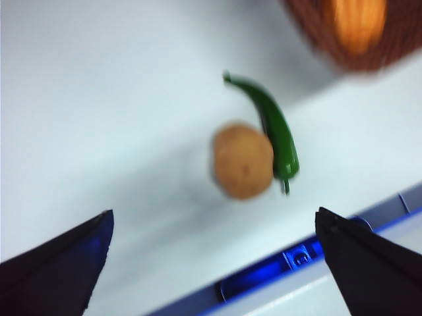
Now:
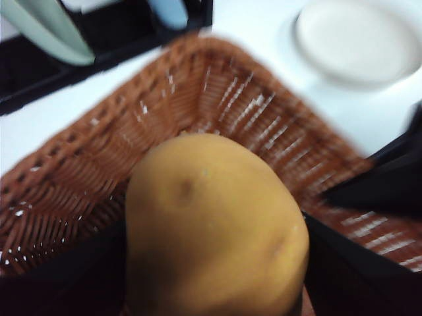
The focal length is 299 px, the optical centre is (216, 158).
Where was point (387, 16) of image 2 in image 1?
out of view
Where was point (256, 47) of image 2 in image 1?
out of view
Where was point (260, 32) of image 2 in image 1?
out of view
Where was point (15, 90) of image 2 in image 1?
out of view
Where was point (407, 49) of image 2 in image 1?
out of view
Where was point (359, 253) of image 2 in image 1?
on the gripper
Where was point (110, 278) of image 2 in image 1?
on the gripper
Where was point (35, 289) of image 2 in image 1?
on the gripper
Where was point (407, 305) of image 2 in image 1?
on the gripper
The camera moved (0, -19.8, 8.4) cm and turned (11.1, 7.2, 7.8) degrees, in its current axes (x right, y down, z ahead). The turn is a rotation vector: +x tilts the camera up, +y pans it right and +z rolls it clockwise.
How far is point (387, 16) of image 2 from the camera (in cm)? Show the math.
In image 1: out of view, so can't triangulate
Estimated depth ≈ 53.3 cm
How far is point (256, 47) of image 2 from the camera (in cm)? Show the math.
In image 1: out of view, so can't triangulate
Estimated depth ≈ 49.3 cm
